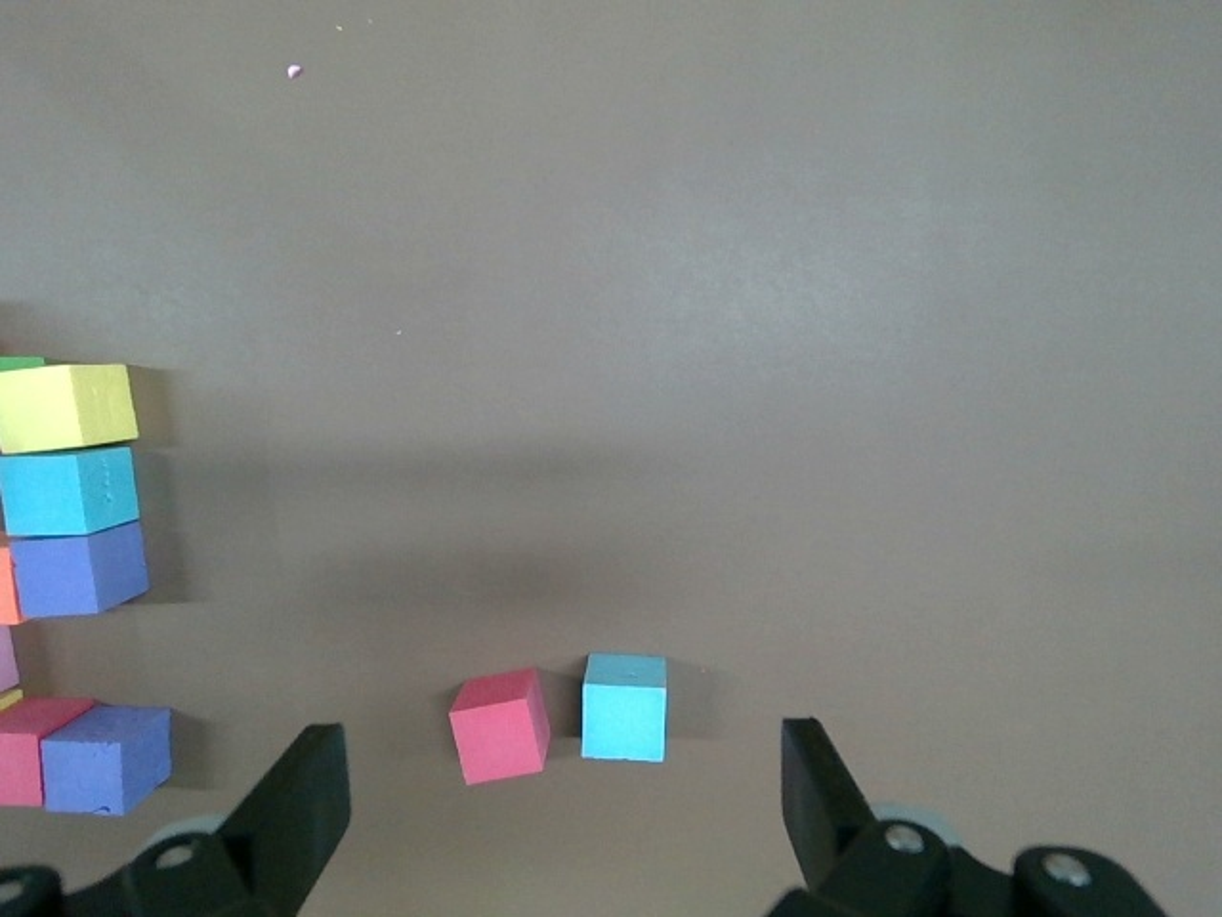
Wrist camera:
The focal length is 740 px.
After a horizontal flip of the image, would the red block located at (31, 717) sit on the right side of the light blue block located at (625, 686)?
yes

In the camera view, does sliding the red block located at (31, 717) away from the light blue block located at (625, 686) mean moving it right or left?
left

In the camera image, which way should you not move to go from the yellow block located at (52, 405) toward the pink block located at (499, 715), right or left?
left

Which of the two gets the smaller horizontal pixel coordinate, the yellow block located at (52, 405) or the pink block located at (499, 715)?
the yellow block

